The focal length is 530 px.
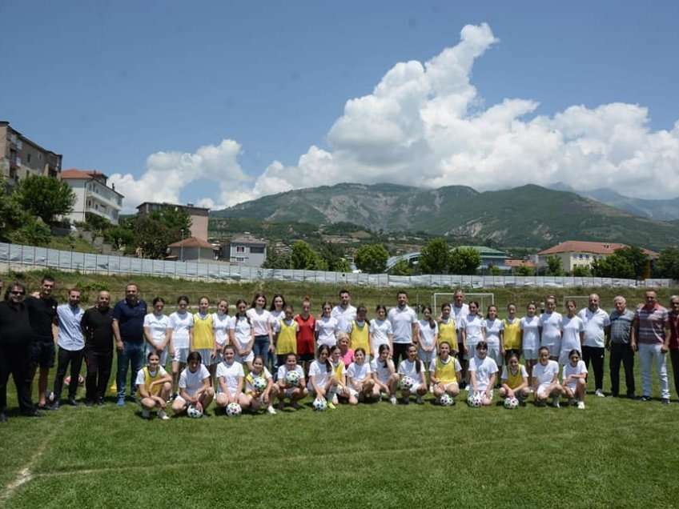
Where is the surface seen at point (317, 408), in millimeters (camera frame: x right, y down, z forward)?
(-390, 2736, 9484)

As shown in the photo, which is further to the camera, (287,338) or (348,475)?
(287,338)

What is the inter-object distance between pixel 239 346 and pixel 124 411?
2413 millimetres

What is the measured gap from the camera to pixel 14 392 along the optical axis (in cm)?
1048

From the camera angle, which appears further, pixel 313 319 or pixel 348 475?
pixel 313 319

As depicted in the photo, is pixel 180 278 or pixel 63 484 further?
pixel 180 278

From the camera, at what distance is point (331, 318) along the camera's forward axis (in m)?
11.3

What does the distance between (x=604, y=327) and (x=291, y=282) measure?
44703mm

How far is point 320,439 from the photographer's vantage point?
7.56 metres

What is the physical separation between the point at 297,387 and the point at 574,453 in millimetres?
4624

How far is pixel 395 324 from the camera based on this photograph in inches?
457

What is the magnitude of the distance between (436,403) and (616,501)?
182 inches

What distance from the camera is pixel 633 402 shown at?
10195 mm

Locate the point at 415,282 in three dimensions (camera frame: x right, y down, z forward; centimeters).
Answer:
(867, 318, 6128)

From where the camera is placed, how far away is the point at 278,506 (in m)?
5.31

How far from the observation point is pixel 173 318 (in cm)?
1030

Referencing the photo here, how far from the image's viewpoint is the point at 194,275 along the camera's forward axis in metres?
52.1

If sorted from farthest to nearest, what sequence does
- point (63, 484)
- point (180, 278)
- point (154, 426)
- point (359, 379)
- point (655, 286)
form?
point (655, 286) > point (180, 278) > point (359, 379) > point (154, 426) > point (63, 484)

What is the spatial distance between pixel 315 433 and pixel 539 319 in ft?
19.1

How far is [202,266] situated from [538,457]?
4883cm

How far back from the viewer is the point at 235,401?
9.13 metres

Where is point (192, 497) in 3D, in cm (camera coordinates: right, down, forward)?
(-151, 249, 548)

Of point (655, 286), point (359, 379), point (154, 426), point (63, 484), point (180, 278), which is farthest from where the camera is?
point (655, 286)
